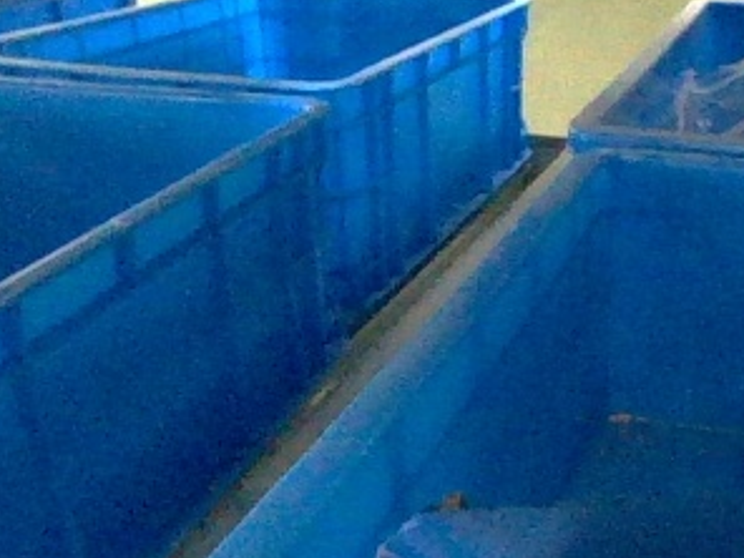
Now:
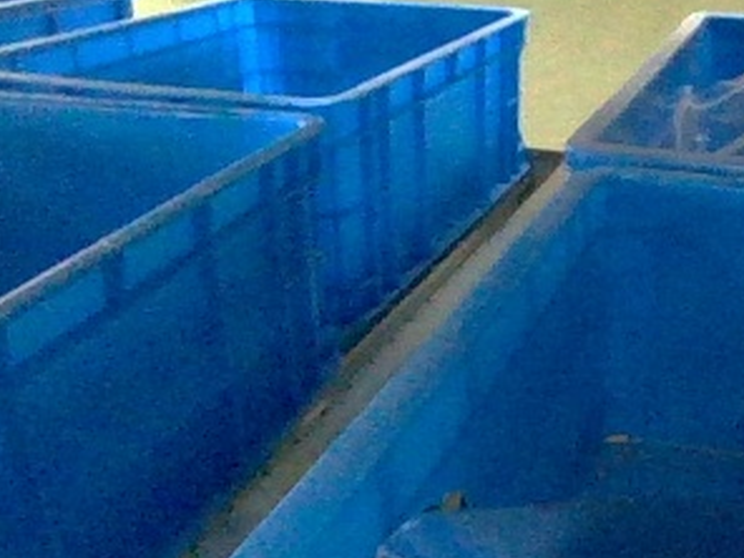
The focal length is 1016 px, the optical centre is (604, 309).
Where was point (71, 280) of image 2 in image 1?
[82, 258]
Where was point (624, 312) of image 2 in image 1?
[627, 293]
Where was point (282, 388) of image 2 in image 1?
[289, 369]
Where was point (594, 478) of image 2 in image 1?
[598, 457]
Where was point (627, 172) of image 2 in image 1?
[629, 153]
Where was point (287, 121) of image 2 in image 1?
[293, 105]
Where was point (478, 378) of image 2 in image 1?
[484, 352]
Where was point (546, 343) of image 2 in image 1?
[550, 320]
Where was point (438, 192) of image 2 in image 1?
[442, 177]
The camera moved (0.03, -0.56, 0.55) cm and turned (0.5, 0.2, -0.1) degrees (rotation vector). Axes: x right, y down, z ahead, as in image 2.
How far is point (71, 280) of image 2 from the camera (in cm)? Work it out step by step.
In image 1: (82, 258)
Lens distortion: small
Without the rotation = (82, 258) rotated by (-0.5, -0.2, 0.1) degrees = (78, 266)
Disparity in y = 266 - 280 = -14 px
Pixels from centre = 266 - 309 = -43 px
Depth = (focal length · move down - pixels from centre · move ahead) / disparity = (1016 · (-0.56) - (-43) · 0.55) / (-14) = (-568.96 - (-23.65)) / (-14) = -545.31 / (-14) = 39.0 cm
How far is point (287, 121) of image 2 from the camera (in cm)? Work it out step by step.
In image 1: (293, 105)
Lens distortion: small
Without the rotation = (293, 105) rotated by (-0.5, -0.2, 0.1) degrees = (290, 113)
Disparity in y = 113 - 121 = -8 px, too small to triangulate
Estimated depth ≈ 58.6 cm
